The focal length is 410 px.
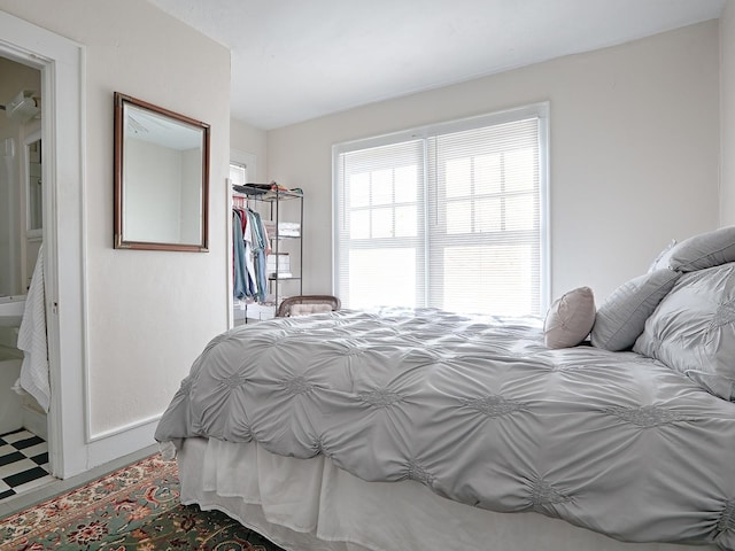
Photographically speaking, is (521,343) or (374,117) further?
(374,117)

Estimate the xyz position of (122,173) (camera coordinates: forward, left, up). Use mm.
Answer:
(2391, 1433, 594)

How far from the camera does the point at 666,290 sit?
4.54ft

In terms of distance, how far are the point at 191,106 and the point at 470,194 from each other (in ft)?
7.45

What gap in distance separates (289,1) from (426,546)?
2834 mm

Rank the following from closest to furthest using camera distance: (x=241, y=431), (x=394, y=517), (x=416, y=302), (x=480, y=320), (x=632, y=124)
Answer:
(x=394, y=517) → (x=241, y=431) → (x=480, y=320) → (x=632, y=124) → (x=416, y=302)

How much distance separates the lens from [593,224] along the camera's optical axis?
9.98 ft

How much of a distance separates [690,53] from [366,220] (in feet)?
8.92

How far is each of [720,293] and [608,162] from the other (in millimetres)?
2229

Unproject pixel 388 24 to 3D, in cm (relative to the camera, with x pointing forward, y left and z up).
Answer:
(269, -14, 165)

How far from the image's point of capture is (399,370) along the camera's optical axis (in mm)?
1316

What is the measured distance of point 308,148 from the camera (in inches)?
173

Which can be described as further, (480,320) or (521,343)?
(480,320)

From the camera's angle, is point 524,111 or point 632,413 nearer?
point 632,413

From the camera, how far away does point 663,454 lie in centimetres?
90

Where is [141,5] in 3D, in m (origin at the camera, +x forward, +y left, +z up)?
(2.47, 1.36, 1.63)

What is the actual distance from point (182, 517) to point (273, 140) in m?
3.89

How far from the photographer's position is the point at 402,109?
3.84m

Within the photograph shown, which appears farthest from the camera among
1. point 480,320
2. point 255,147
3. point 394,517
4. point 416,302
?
point 255,147

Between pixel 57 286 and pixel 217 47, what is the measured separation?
6.48 ft

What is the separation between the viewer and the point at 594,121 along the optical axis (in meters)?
3.02

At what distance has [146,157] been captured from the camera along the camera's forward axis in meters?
2.56

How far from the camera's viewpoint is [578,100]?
307 cm
